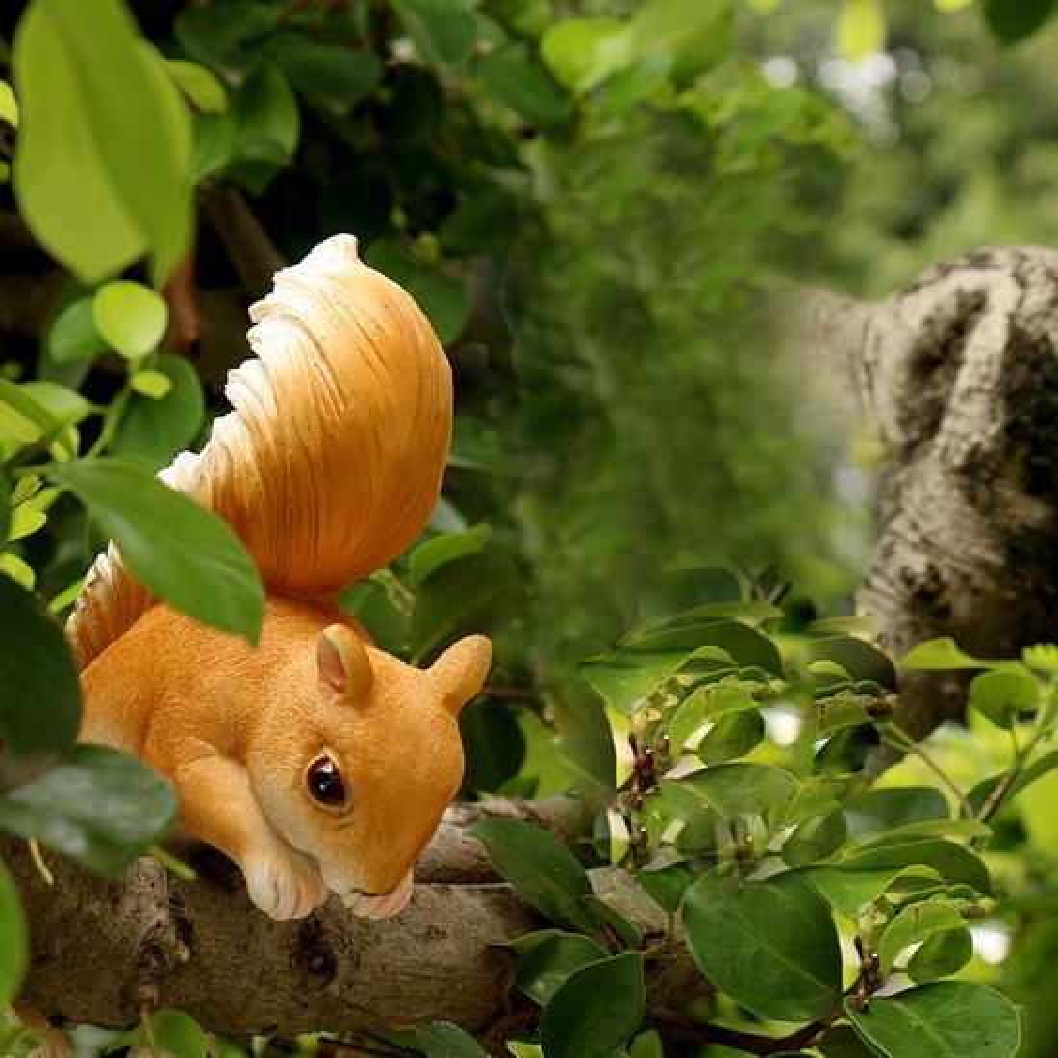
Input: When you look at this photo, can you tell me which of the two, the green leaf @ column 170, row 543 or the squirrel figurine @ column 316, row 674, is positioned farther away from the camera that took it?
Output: The squirrel figurine
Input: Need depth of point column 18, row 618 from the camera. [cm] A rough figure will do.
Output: 52 centimetres
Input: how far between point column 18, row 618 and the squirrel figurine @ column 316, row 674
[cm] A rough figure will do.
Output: 11 centimetres
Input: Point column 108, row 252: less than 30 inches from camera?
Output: Yes
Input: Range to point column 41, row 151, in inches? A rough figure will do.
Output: 15 inches
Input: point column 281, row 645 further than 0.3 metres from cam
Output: Yes
